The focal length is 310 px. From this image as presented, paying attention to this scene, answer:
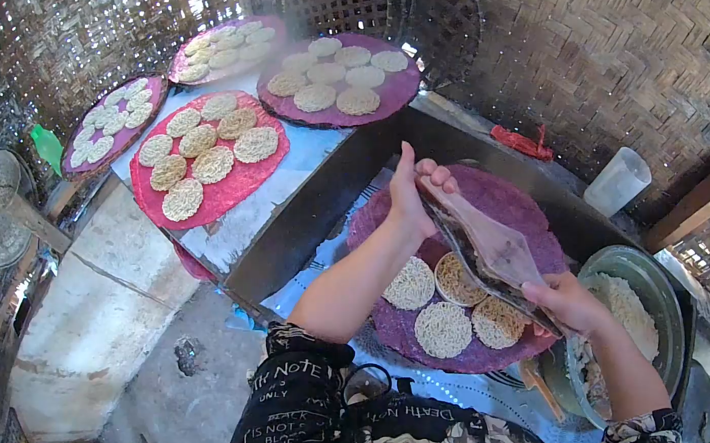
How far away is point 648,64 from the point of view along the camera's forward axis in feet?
1.135

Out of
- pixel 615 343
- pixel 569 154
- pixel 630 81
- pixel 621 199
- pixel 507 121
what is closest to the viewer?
pixel 615 343

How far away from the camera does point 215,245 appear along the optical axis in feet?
1.453

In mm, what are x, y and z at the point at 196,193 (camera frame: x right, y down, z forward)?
(-268, -49, 478)

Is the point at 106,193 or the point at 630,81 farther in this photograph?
the point at 106,193

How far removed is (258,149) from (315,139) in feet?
0.336

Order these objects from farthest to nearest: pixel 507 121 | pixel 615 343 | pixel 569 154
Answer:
pixel 507 121 > pixel 569 154 > pixel 615 343

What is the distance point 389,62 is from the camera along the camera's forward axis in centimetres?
63.7

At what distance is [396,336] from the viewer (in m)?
0.404

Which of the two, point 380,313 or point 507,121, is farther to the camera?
point 507,121

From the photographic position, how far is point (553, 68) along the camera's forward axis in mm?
534

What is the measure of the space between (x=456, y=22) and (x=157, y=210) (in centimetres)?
74.0

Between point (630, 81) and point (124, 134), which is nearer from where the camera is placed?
point (630, 81)

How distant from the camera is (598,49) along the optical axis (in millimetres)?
415

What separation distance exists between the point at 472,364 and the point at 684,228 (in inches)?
25.21

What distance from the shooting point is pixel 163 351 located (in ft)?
4.106

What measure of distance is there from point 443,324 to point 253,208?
1.093 ft

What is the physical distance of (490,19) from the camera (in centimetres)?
54.1

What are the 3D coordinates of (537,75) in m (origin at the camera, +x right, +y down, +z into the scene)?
(0.411, -0.347, 0.576)

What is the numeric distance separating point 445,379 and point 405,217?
0.385 meters

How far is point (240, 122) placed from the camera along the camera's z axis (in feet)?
1.828

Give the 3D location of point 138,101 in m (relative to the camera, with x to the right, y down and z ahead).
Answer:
(-0.555, -0.306, 0.608)

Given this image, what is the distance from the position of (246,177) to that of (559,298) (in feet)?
1.600
